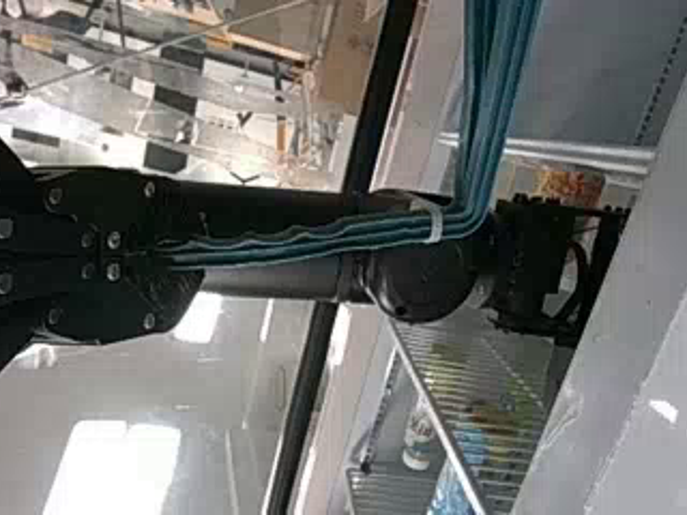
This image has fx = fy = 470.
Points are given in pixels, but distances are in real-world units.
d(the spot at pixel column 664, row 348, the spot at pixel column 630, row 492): 66 mm
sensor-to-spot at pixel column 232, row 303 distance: 717 mm
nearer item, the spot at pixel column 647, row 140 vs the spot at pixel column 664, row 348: the spot at pixel column 664, row 348
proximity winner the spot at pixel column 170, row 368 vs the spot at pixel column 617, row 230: the spot at pixel column 617, row 230
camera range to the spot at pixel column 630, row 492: 197 mm
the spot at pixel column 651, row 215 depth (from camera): 198 mm
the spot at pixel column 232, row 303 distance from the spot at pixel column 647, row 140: 643 mm
